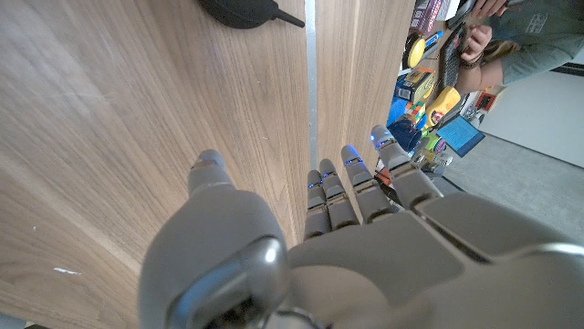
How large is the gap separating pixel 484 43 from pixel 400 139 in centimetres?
43.8

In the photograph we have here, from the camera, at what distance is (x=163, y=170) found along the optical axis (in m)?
0.263

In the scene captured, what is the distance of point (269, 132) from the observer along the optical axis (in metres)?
0.334

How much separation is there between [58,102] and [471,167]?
6.942ft

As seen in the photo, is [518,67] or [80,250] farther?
[518,67]

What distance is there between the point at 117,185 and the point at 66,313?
193 millimetres

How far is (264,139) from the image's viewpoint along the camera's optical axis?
1.101 feet

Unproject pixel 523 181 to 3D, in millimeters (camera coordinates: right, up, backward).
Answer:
(1627, -44, -1428)

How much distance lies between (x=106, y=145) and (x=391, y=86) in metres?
0.539

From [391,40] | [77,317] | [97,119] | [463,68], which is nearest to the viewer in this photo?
[97,119]

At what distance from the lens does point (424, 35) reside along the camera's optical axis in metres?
0.572

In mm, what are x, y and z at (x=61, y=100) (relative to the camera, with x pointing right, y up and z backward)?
(-207, 60, -181)

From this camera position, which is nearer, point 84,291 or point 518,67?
point 84,291

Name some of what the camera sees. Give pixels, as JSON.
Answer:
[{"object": "pipette", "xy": [245, 11]}]

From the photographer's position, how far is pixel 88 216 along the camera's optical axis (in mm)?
236

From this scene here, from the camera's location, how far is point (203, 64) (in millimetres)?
232

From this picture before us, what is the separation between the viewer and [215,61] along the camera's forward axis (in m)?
0.239

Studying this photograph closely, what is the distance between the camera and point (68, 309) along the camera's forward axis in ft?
0.904
